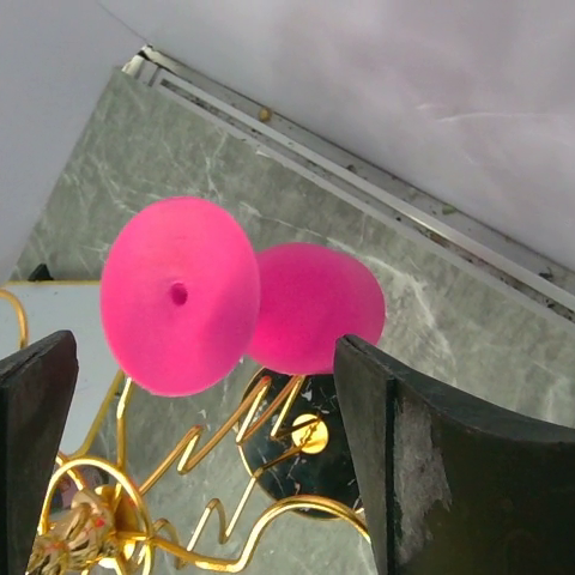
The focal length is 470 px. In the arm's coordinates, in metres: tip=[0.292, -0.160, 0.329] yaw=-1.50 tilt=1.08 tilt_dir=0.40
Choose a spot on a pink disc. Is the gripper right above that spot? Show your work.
Pink disc: at (181, 274)
Where the gripper would land: (237, 337)
Error right in the picture ≈ -0.024 m
Error up in the picture ≈ 0.023 m
Picture right, in the arm's axes = (cos(yaw), sin(yaw)) = (cos(-1.50), sin(-1.50)) = (0.071, -0.997)
Picture up, in the arm's axes = (-sin(yaw), cos(yaw)) = (0.997, 0.071)
Move = error right × picture right + error up × picture up = -0.024 × (0.071, -0.997) + 0.023 × (0.997, 0.071) = (0.021, 0.026) m
Target = tip + move = (0.292, -0.160) + (0.021, 0.026) = (0.313, -0.134) m
Distance to move = √(0.021² + 0.026²) = 0.033 m
Lined up (within 0.02 m)? 0.033 ≥ 0.02, so no
